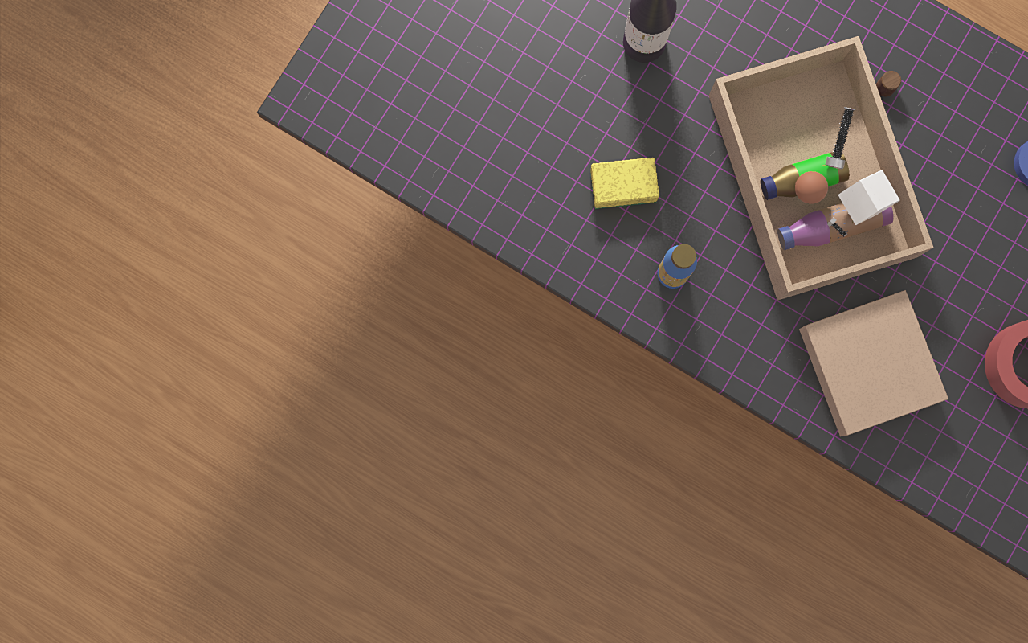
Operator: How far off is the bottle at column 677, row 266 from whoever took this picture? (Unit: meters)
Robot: ~1.70 m
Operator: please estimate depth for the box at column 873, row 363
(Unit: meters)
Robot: ~1.77 m
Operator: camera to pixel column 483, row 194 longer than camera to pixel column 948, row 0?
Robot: No
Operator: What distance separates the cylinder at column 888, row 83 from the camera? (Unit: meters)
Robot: ~1.82 m
